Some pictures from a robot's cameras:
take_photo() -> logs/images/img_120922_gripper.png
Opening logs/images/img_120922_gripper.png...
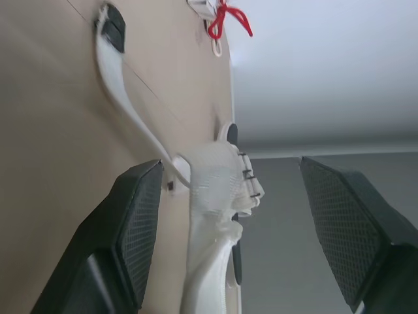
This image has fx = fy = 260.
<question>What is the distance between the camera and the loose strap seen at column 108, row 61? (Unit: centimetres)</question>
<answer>15.0 cm</answer>
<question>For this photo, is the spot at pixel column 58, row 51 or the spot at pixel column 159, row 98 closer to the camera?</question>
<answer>the spot at pixel column 58, row 51</answer>
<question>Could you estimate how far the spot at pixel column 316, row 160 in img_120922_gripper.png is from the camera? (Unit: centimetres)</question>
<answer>9.4 cm</answer>
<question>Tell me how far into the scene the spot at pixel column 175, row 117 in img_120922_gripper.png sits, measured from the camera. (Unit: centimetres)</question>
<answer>26.4 cm</answer>
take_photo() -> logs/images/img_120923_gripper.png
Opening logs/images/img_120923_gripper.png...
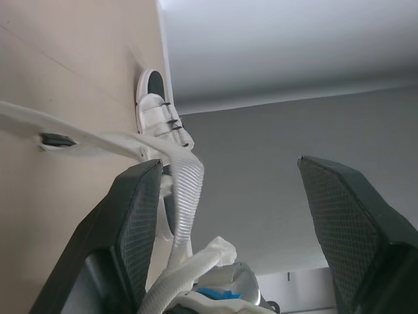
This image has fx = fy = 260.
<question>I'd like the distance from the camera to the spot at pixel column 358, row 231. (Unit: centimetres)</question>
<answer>6.5 cm</answer>
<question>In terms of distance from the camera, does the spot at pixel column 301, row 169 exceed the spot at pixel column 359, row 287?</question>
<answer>yes</answer>
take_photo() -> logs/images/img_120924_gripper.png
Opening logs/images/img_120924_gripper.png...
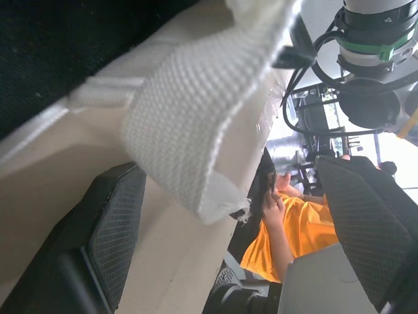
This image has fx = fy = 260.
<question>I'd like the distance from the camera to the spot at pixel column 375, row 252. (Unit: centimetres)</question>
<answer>6.6 cm</answer>
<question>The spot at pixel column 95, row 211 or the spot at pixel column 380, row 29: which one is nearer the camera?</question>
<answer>the spot at pixel column 95, row 211</answer>
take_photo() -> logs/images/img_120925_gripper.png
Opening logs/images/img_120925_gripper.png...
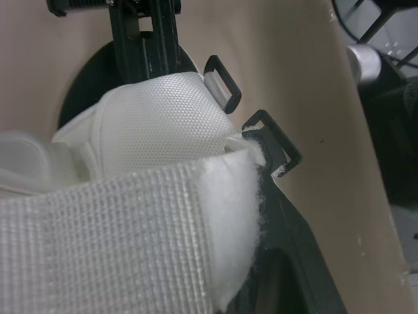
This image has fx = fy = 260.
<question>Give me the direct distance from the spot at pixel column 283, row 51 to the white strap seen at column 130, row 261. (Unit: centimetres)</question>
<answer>21.1 cm</answer>
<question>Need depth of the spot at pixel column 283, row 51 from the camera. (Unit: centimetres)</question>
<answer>21.9 cm</answer>
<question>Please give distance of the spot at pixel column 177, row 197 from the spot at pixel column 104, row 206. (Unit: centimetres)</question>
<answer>1.8 cm</answer>
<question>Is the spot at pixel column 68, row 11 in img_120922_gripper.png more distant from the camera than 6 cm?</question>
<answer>yes</answer>
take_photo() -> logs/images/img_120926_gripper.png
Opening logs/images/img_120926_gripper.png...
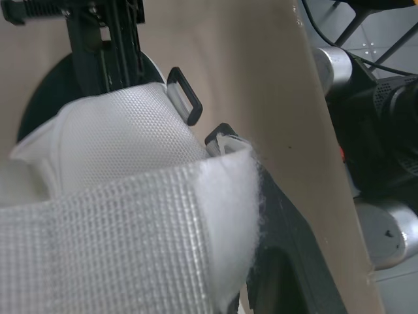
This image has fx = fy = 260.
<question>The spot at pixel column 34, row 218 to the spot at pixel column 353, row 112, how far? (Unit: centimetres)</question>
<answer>36.3 cm</answer>
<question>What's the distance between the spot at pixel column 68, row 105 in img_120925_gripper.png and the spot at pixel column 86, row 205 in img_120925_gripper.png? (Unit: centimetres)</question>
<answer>14.4 cm</answer>
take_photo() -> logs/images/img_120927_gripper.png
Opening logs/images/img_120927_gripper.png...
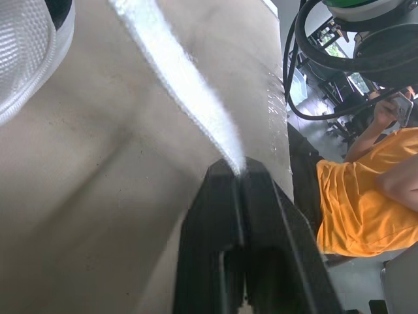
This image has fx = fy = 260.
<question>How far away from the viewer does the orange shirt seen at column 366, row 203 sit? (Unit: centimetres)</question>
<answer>84.6 cm</answer>
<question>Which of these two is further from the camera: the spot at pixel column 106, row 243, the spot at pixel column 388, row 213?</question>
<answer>the spot at pixel column 388, row 213</answer>
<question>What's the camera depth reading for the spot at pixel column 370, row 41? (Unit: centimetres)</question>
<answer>19.8 cm</answer>
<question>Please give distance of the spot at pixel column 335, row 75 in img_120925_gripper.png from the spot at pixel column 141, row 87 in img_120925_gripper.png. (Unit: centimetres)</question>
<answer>17.4 cm</answer>
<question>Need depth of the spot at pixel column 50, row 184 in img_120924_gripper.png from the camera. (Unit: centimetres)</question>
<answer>7.7 cm</answer>
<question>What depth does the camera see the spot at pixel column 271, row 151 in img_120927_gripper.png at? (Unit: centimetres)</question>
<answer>19.0 cm</answer>
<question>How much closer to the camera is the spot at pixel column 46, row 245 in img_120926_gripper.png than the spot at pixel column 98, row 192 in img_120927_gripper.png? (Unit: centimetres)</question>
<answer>2.7 cm</answer>
